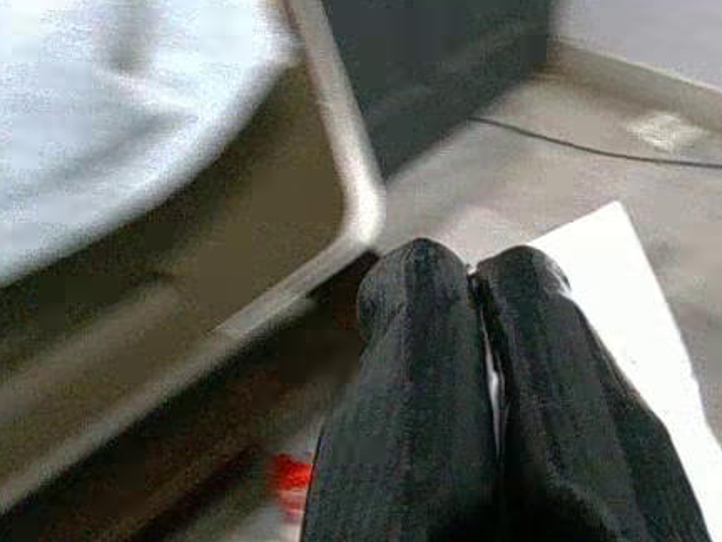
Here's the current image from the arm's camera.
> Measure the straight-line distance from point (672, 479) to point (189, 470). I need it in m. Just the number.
0.391
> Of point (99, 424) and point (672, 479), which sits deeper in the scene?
point (99, 424)
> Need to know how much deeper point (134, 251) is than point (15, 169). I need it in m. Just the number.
0.061
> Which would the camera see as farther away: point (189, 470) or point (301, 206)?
point (189, 470)
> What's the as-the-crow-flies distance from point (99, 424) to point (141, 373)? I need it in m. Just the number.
0.031
